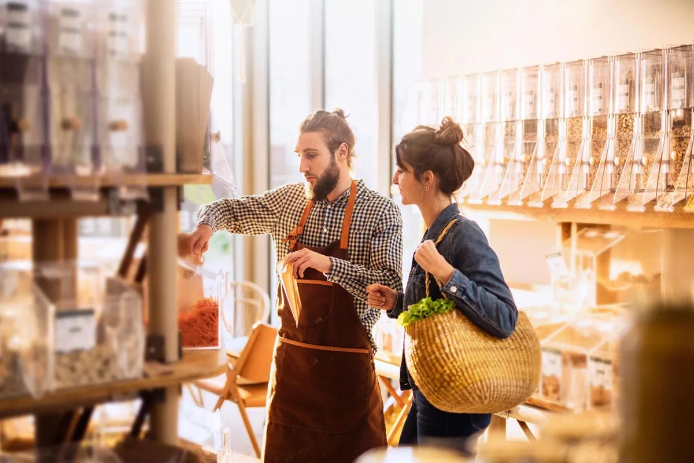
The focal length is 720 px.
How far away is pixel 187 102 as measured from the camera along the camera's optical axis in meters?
1.66

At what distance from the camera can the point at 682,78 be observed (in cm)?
243

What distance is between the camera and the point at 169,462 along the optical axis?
1.55 meters

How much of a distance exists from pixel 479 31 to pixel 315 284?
5.99 ft

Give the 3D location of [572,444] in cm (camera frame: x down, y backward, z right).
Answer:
(29, -100, 31)

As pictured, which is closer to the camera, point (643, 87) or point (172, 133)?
point (172, 133)

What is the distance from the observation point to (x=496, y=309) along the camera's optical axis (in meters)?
1.99

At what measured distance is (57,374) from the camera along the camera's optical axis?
4.43 feet

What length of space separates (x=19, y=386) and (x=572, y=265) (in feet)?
6.17

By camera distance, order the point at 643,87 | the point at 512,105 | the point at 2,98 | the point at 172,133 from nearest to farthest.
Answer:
the point at 2,98 < the point at 172,133 < the point at 643,87 < the point at 512,105

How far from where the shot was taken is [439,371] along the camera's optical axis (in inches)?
75.9

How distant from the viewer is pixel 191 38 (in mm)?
1690

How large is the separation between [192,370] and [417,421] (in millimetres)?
972

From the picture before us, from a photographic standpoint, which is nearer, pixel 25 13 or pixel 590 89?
pixel 25 13

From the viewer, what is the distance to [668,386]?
0.83m

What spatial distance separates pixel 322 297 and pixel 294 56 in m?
3.46

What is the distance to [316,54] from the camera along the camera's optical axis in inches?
217

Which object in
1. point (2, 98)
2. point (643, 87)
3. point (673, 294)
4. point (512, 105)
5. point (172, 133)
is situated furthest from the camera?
point (512, 105)

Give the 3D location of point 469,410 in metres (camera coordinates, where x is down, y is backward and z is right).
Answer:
(0.49, -1.98, 0.34)

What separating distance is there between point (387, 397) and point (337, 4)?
9.38ft

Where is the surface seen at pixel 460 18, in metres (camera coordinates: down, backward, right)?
(-1.14, -3.86, 0.60)

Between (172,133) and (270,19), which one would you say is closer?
(172,133)

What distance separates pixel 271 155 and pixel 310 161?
3.12 meters
